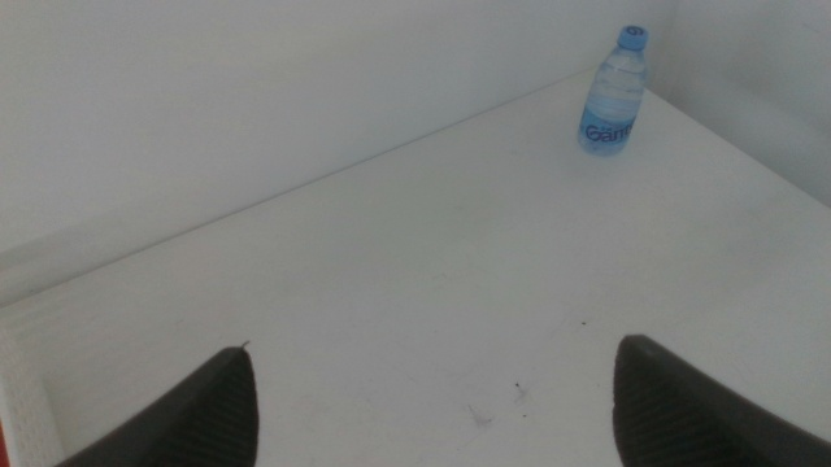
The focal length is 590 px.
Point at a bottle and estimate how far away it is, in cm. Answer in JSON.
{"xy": [613, 101], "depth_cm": 69.9}
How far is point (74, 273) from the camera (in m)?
0.63
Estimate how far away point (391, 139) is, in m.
0.76
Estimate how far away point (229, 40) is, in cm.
54.7
